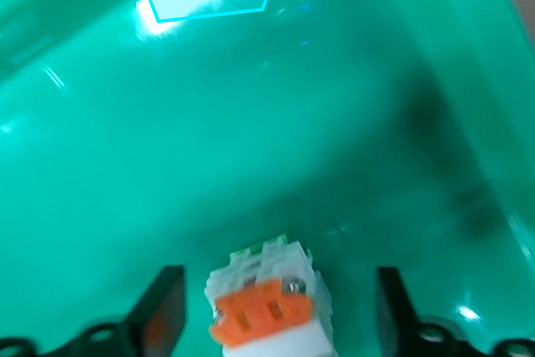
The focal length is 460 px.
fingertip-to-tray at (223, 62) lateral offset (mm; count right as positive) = -20
